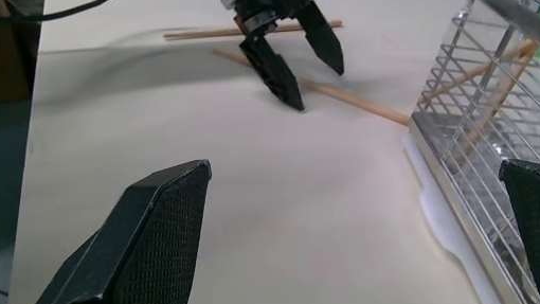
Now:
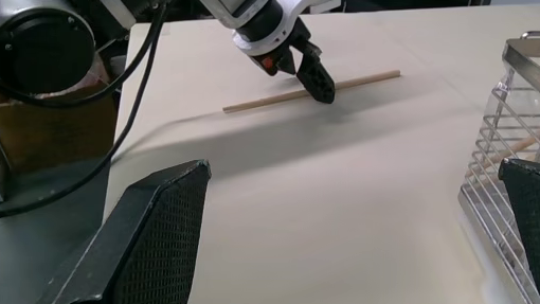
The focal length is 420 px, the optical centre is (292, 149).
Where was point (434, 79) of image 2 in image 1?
[375, 35]
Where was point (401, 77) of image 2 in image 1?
[343, 28]
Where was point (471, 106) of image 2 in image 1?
[409, 61]
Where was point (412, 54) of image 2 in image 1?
[354, 10]
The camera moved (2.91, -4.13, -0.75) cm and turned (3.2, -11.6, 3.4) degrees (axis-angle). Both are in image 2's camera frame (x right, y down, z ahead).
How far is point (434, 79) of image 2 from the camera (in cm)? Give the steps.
In image 1: (375, 35)
Lens distortion: small
Corrected for the turn = (375, 35) rotated by (-3.2, 11.6, -3.4) degrees = (460, 46)
Parallax in y = 46 − 79 = -33 px
Pixels from centre = 46 − 149 = -103 px
Depth = (focal length × move down − pixels from centre × move ahead) / parallax = (420 × (-4.13) − (-103) × (-0.75)) / (-33) = (-1734.6 − 77.25) / (-33) = -1811.85 / (-33) = 54.9 cm
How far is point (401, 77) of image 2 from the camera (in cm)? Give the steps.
In image 1: (343, 28)
Lens distortion: small
Corrected for the turn = (343, 28) rotated by (-3.2, 11.6, -3.4) degrees = (424, 43)
Parallax in y = 43 − 77 = -34 px
Pixels from centre = 43 − 149 = -106 px
Depth = (focal length × move down − pixels from centre × move ahead) / parallax = (420 × (-4.13) − (-106) × (-0.75)) / (-34) = (-1734.6 − 79.5) / (-34) = -1814.1 / (-34) = 53.4 cm
